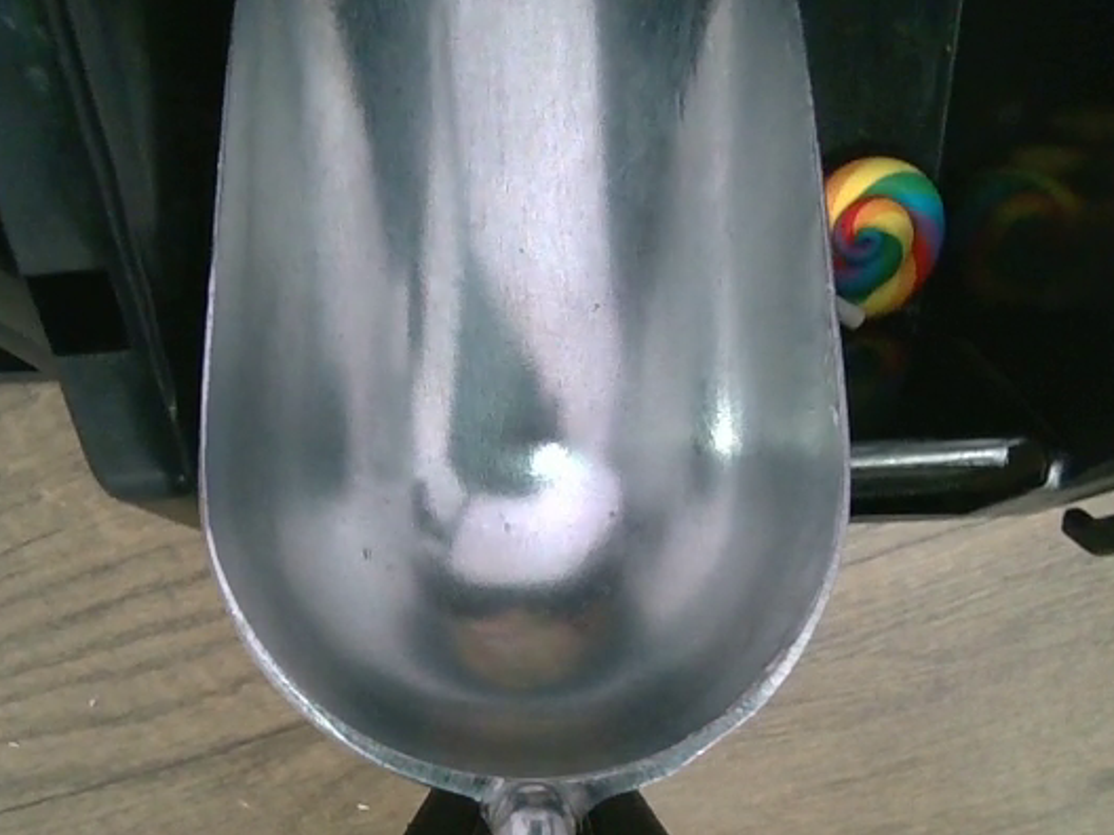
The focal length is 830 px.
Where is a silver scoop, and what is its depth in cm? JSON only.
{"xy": [528, 450], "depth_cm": 9.3}
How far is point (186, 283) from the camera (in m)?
0.07
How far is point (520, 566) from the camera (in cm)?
8.9
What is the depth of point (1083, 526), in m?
0.14
